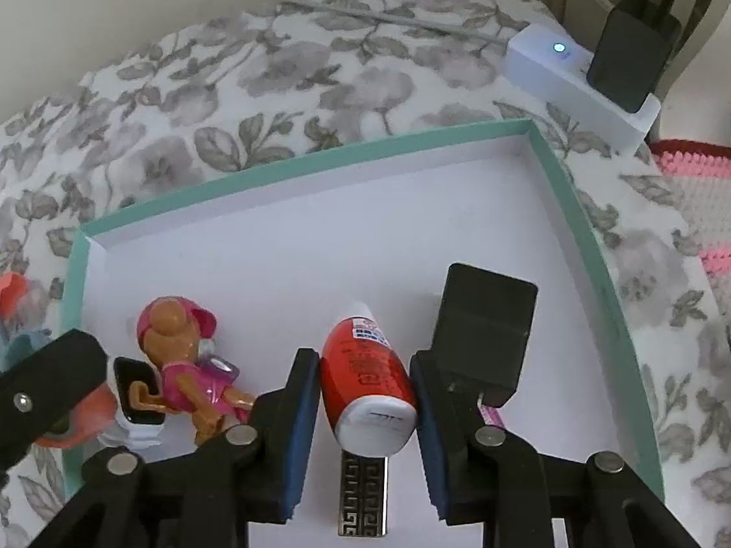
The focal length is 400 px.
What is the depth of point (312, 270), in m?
0.211
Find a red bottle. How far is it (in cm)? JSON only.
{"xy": [365, 386], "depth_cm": 10.0}
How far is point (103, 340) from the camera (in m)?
0.210
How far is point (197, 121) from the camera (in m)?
0.277
